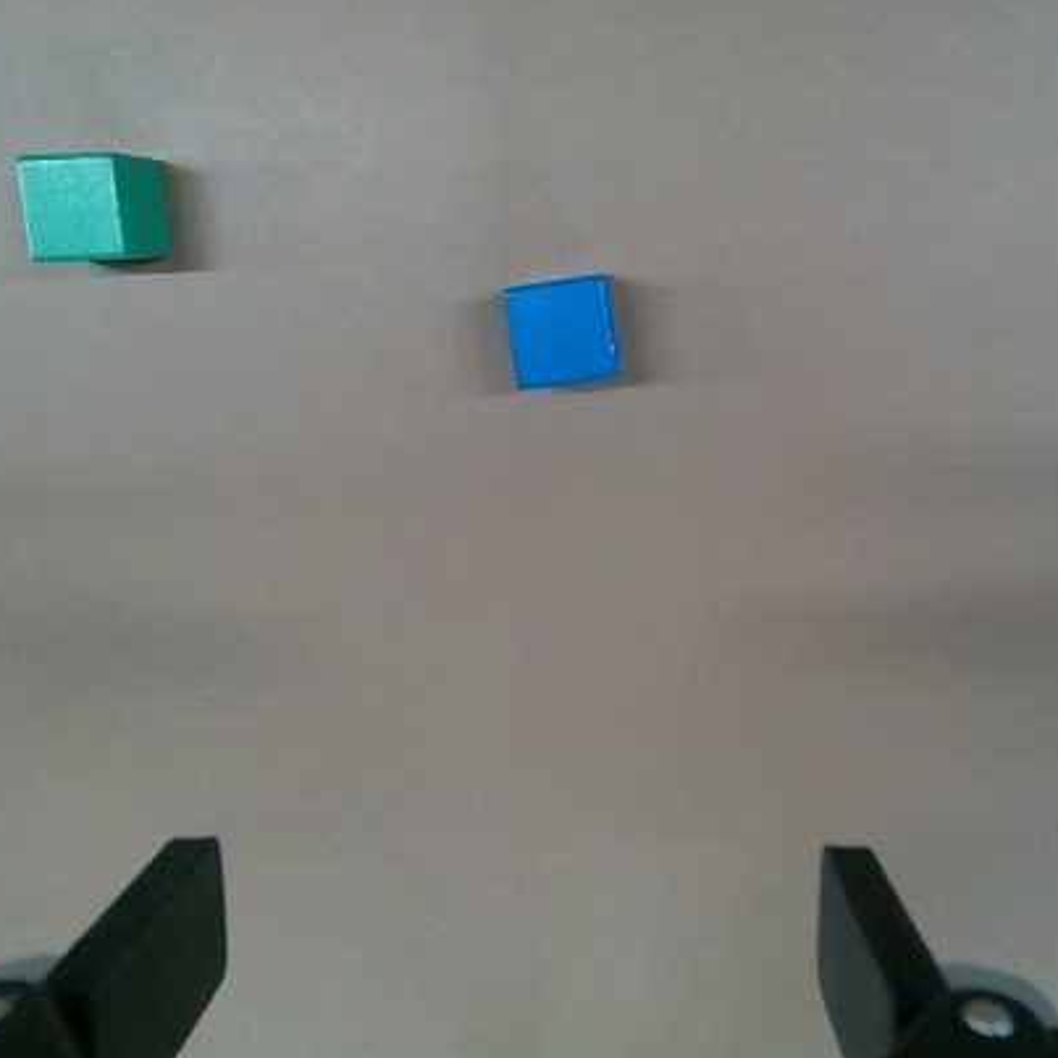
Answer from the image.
**If I exchange the positions of the green cube at pixel (93, 208) and the blue block at pixel (557, 334), which way does the green cube at pixel (93, 208) travel in this photo, right or left?**
Right.

**What sign is the green cube at pixel (93, 208)'s horizontal offset from centre if rightward counts as positive, negative or positive?**
Negative.

